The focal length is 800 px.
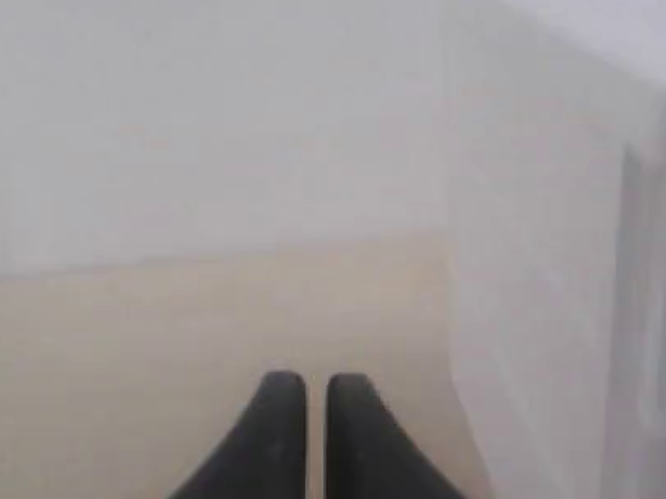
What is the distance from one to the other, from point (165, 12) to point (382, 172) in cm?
20.6

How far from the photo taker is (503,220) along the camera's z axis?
0.351m

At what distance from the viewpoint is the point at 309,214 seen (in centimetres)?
66.5

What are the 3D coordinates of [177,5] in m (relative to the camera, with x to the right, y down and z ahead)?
(-0.114, -0.178, 0.586)

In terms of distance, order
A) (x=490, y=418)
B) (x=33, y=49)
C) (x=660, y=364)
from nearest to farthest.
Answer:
1. (x=660, y=364)
2. (x=490, y=418)
3. (x=33, y=49)

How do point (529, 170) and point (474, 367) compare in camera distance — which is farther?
point (474, 367)

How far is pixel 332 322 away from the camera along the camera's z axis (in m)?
0.580

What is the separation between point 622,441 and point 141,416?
0.321 m

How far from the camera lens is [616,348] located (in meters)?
0.248

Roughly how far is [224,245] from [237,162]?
0.074 m

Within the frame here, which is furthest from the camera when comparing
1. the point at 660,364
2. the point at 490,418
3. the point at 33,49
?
the point at 33,49

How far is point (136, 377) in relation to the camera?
1.766 feet

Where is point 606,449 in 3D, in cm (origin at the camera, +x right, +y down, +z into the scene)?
(8.8, 6.4, 26.1)

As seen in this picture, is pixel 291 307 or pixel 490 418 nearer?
pixel 490 418

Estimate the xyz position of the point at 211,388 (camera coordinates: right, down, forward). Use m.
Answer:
(-0.078, 0.090, 0.516)

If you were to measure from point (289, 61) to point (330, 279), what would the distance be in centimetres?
17.3

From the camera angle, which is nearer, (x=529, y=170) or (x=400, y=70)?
(x=529, y=170)

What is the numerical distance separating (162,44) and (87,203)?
147 mm

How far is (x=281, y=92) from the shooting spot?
24.34 inches

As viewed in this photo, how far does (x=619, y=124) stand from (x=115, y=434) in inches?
14.08

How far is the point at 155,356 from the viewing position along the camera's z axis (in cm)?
56.1

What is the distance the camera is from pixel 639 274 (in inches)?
9.45

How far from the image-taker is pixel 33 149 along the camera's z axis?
24.84 inches
